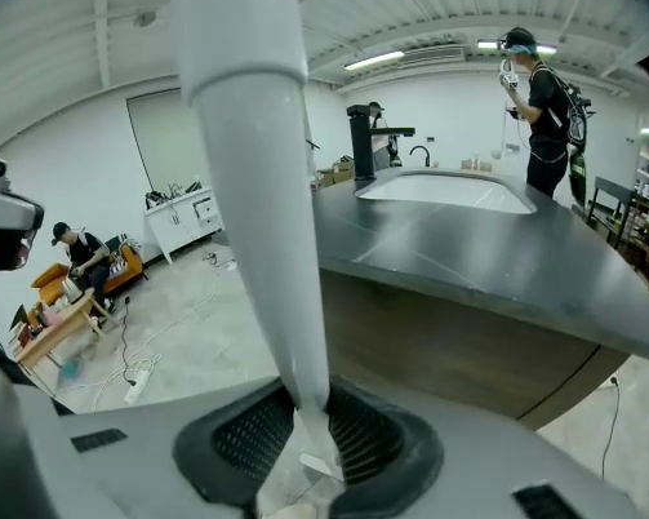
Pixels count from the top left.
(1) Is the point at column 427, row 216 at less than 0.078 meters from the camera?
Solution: No.
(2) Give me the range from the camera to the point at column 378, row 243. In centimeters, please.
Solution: 14.5 centimeters from the camera.
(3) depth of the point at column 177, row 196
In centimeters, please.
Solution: It's about 223.8 centimeters away.
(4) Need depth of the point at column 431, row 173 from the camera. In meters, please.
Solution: Its depth is about 0.579 meters.
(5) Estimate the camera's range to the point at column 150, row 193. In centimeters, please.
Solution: I'd say 193.7 centimeters.
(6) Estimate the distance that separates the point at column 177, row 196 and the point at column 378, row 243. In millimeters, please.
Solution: roughly 3046 millimeters
